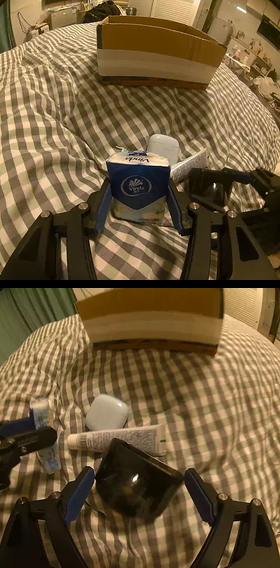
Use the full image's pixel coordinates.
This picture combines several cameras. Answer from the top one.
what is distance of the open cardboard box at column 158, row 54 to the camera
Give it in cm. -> 16.7 centimetres.
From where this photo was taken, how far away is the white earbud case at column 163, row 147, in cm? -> 17.9 centimetres.
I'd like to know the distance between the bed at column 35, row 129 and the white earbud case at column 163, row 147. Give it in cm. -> 16.3 centimetres.
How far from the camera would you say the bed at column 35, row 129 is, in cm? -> 11.3 centimetres.
